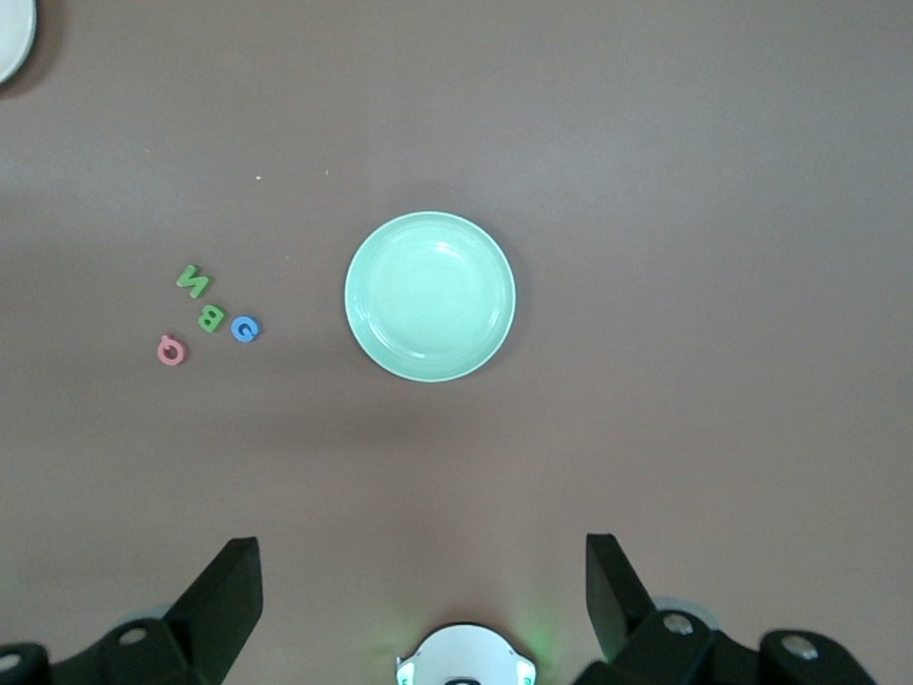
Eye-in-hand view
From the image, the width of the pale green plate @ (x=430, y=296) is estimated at 20 cm.
